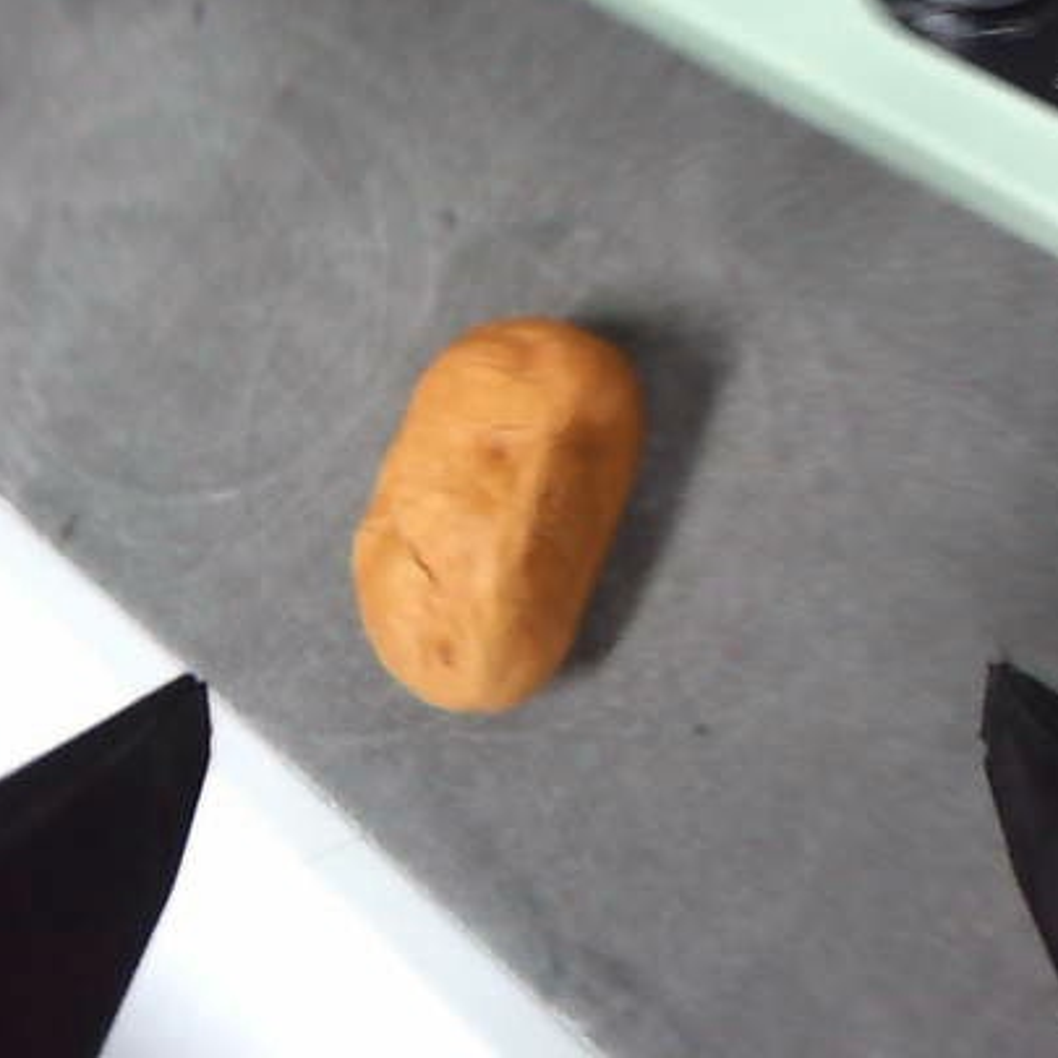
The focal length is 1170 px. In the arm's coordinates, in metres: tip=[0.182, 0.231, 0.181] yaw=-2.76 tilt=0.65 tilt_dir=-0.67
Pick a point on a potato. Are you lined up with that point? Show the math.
Potato: pixel (497, 518)
Spot straight below the gripper: (839, 675)
Gap right in the picture ~ -0.063 m
Gap up in the picture ~ 0.032 m
Picture right, in the arm's axes = (cos(yaw), sin(yaw)) = (cos(-2.76), sin(-2.76)) = (-0.928, -0.372)
Picture up, in the arm's axes = (-sin(yaw), cos(yaw)) = (0.372, -0.928)
Move = gap right * picture right + gap up * picture up = -0.063 * (-0.928, -0.372) + 0.032 * (0.372, -0.928) = (0.070, -0.006) m
New position = tip + move = (0.182, 0.231) + (0.070, -0.006) = (0.252, 0.225) m
Distance to move = sqrt(0.070**2 + (-0.006)**2) = 0.070 m
Lined up (within 0.02 m)? 0.070 >= 0.02, so no
